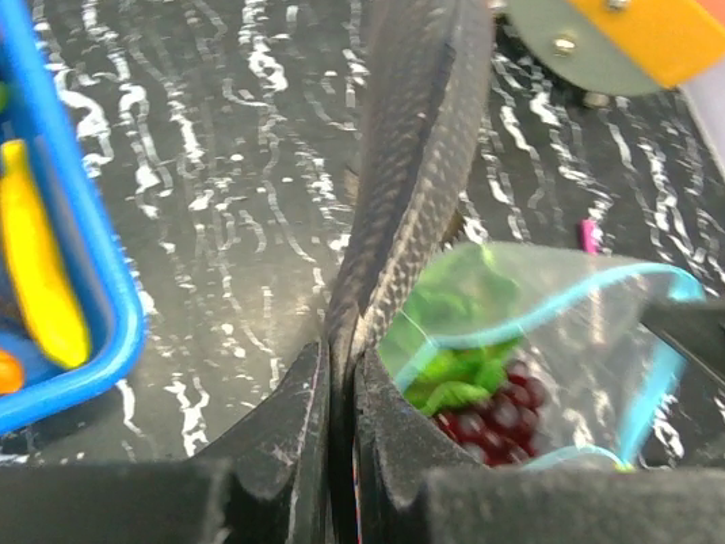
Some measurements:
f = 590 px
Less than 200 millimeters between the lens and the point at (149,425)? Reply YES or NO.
NO
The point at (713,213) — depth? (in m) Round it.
Somewhere near 0.73 meters.
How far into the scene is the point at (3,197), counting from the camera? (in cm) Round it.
40 centimeters, roughly.
